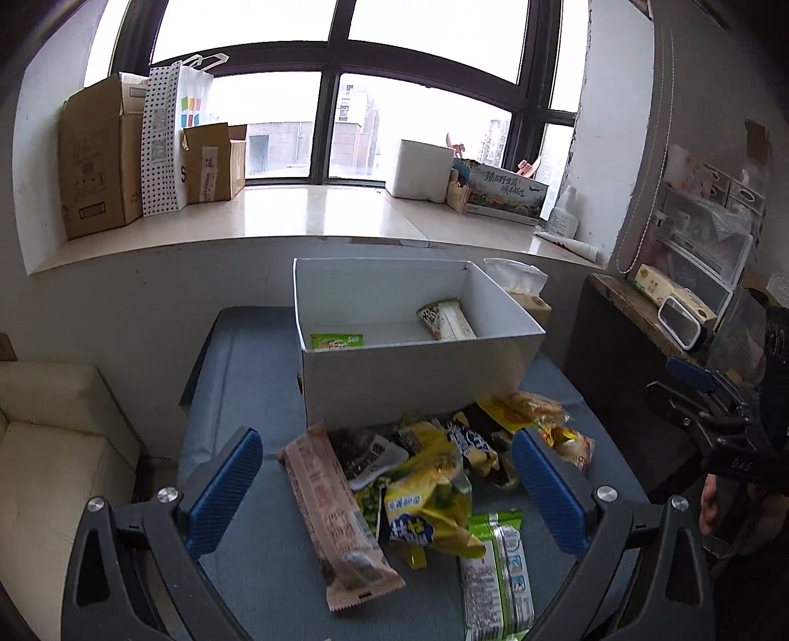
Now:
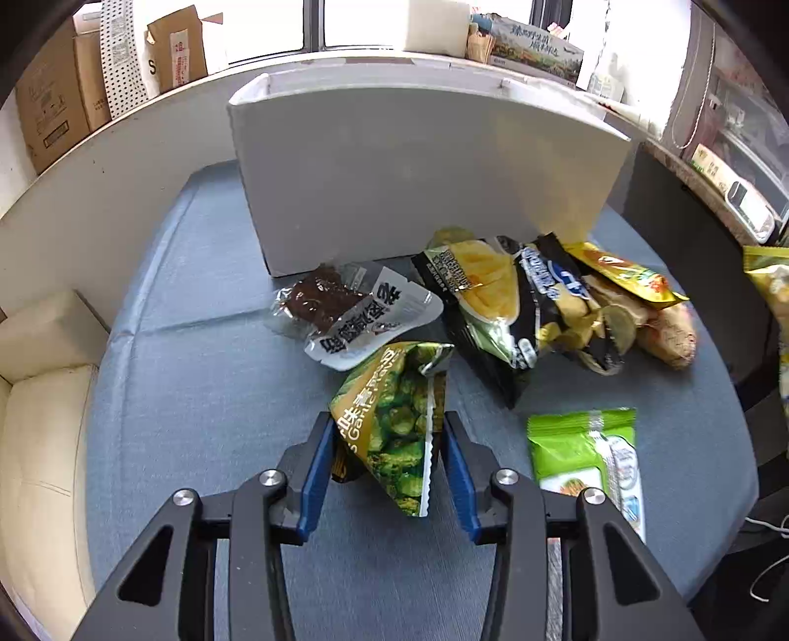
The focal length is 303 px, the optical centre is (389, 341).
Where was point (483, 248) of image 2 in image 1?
[429, 427]
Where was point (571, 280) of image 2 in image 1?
[480, 441]
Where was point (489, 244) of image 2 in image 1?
[433, 424]
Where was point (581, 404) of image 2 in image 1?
[486, 507]
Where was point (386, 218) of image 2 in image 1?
[378, 405]
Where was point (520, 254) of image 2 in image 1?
[450, 430]
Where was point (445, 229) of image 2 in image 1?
[412, 408]
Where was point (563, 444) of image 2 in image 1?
[472, 528]
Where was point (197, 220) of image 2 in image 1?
[241, 368]
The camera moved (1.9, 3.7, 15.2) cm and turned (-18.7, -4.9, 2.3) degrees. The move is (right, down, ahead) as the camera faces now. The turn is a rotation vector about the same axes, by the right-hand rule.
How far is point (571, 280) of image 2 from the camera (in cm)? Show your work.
In image 1: (480, 441)
Lens distortion: too large to triangulate
Estimated depth ≈ 14.8 cm
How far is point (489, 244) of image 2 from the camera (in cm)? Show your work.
In image 1: (433, 424)
Lens distortion: too large to triangulate
Estimated depth ≈ 15.9 cm
